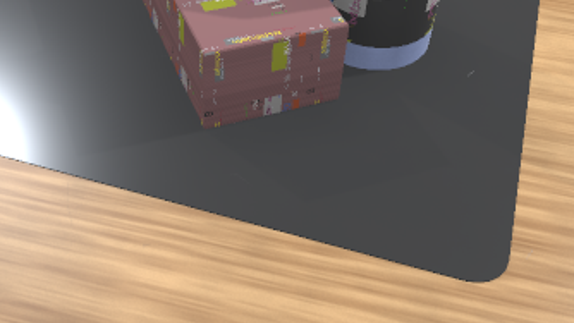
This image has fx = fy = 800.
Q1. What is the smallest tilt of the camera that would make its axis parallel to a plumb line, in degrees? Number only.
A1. 45

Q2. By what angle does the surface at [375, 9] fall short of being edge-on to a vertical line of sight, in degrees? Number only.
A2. 0

